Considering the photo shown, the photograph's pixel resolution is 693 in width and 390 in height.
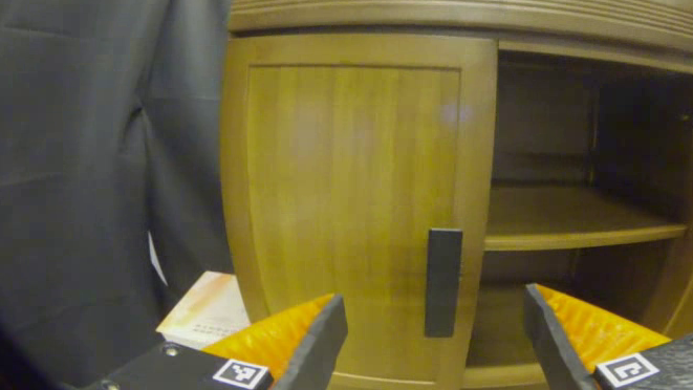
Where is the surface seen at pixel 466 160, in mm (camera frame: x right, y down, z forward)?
(106, -33, 283)

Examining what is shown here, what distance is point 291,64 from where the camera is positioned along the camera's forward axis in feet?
1.00

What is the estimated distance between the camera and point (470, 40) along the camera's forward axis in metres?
0.25

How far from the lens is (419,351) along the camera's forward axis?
1.178 ft

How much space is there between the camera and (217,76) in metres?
0.84

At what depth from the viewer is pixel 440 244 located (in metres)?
0.29

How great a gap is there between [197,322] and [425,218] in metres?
0.49

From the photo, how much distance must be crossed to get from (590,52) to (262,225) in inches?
15.75

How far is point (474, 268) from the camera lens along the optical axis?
0.31 metres

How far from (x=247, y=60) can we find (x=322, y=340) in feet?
1.00

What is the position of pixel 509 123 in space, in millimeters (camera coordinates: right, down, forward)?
(317, -155, 586)

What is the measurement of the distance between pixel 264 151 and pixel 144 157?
27.70 inches

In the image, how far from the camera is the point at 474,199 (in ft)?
0.95

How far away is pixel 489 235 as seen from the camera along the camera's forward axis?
0.33 m

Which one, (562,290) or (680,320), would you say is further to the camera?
(562,290)

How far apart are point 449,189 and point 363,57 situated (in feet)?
0.53

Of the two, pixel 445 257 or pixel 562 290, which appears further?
pixel 562 290

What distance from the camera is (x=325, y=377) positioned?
0.407 feet

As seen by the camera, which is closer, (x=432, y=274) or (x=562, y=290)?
(x=432, y=274)

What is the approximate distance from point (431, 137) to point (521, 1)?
0.579 feet

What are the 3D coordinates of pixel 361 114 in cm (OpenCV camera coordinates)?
(1.2, -8.3, 29.8)
